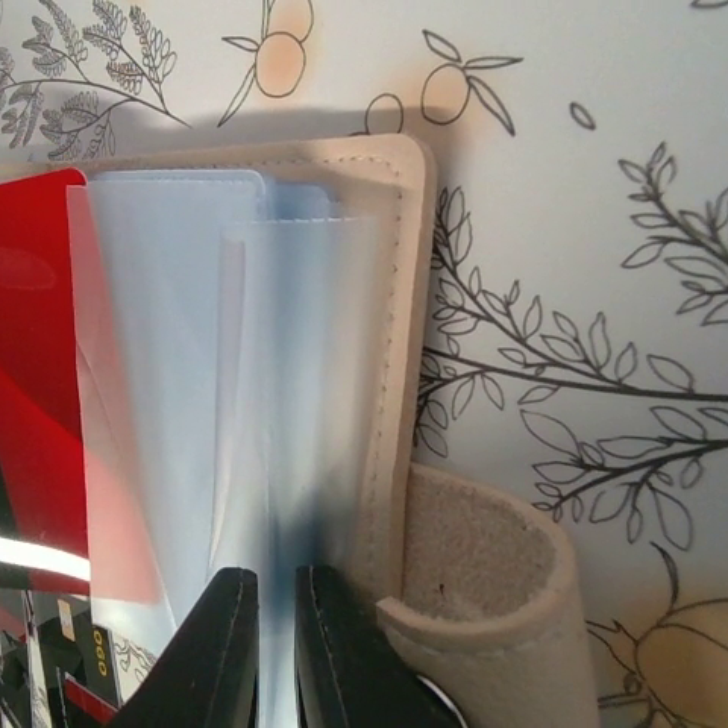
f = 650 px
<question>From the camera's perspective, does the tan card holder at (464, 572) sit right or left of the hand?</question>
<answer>right</answer>
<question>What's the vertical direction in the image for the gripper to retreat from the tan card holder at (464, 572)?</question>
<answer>down</answer>
